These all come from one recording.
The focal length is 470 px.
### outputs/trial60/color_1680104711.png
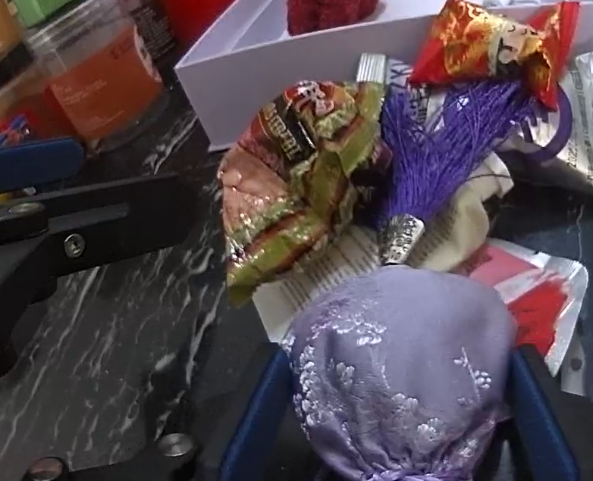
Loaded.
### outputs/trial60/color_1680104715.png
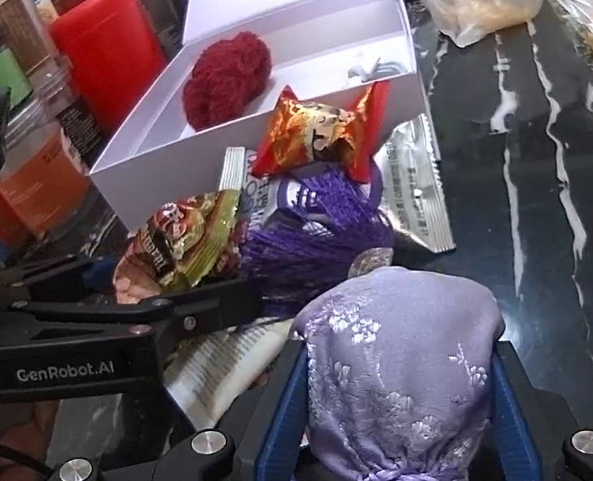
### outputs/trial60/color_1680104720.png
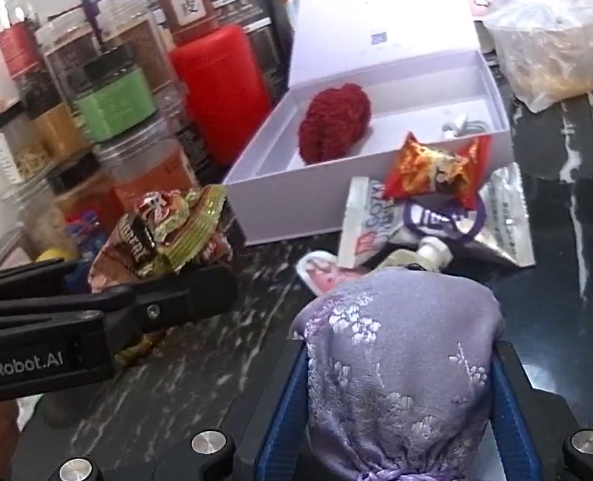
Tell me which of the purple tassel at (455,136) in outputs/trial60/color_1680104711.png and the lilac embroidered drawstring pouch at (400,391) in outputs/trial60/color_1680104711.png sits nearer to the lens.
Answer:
the lilac embroidered drawstring pouch
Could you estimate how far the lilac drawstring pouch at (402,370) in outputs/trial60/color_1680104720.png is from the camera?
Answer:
approximately 0.100 m
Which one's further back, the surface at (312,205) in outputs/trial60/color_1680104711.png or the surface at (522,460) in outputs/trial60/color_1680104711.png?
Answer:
the surface at (312,205) in outputs/trial60/color_1680104711.png
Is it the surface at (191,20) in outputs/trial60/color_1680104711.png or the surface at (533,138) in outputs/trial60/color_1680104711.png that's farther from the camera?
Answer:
the surface at (191,20) in outputs/trial60/color_1680104711.png
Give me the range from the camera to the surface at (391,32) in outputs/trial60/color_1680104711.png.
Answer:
approximately 0.197 m
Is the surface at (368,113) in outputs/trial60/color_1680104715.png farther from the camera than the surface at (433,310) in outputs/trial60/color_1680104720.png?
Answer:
yes
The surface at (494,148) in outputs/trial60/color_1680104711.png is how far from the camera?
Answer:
approximately 0.147 m
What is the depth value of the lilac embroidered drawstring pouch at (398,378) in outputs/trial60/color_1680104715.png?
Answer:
approximately 0.100 m
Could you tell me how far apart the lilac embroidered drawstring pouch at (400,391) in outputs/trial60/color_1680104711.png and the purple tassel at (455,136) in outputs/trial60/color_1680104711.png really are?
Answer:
approximately 0.093 m
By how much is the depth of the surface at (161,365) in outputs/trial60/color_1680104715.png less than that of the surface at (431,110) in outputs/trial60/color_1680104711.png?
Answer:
0.025 m
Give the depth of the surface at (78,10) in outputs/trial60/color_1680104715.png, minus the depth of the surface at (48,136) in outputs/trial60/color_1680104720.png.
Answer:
-0.107 m
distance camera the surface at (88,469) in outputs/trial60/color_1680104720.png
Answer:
approximately 0.072 m
